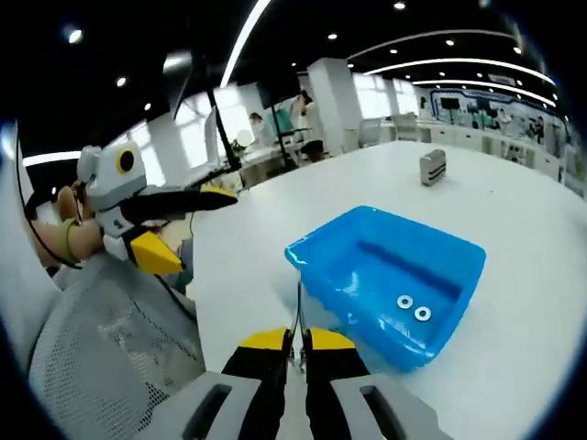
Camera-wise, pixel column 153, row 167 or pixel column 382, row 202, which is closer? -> Pixel column 382, row 202
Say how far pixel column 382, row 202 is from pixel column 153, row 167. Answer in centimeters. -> ~430.7 cm
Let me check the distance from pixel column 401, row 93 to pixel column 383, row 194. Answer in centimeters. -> ~653.4 cm
